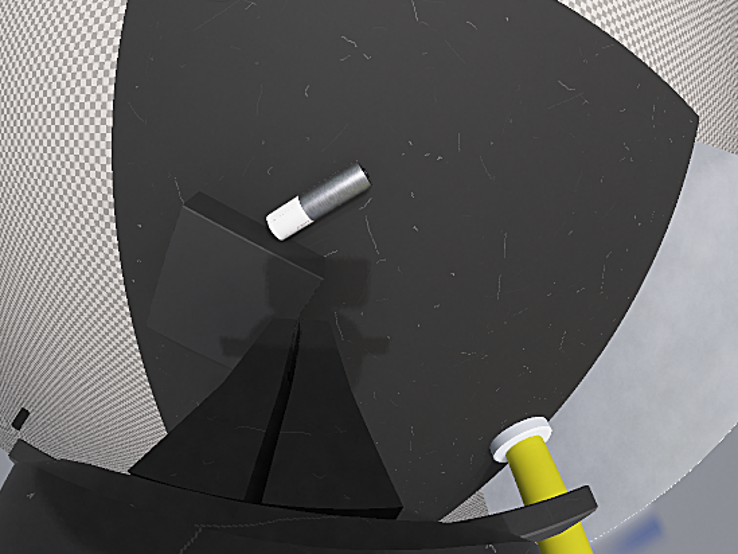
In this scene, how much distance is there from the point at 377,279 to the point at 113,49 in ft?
3.158

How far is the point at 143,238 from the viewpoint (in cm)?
19.6

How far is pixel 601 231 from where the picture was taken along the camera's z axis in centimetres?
23.5

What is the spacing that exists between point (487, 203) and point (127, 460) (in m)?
2.625

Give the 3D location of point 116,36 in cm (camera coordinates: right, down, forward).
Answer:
(-67.6, -63.2, 50.2)

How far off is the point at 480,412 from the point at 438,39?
14.27 inches

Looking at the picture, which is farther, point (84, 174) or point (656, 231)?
point (84, 174)

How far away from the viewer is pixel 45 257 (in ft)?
2.604

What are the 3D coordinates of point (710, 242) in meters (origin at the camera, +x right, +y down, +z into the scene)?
(0.477, -0.030, 0.270)

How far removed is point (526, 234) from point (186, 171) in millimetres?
245

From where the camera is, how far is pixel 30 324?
944 millimetres

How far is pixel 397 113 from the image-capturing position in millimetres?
175

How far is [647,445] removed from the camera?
0.320 m

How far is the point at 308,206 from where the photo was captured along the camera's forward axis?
0.593ft

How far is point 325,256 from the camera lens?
0.218m

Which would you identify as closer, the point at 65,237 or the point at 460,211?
the point at 460,211

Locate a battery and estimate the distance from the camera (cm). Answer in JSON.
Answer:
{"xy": [319, 201], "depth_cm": 18.0}

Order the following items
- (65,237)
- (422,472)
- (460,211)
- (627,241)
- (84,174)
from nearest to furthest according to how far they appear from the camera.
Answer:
1. (460,211)
2. (627,241)
3. (422,472)
4. (84,174)
5. (65,237)
